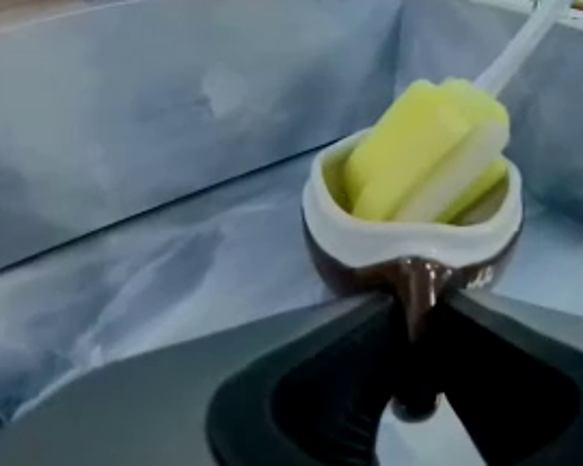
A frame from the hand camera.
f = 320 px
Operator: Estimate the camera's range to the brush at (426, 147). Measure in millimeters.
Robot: 112 millimeters
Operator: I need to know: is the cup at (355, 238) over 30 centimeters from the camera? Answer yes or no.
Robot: no
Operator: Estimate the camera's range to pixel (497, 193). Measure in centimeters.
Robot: 10.9 centimeters
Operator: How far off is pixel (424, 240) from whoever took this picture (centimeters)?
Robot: 10.6 centimeters
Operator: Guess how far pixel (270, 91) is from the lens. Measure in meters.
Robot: 0.217 meters
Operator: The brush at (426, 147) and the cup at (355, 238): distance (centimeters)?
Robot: 4.4 centimeters
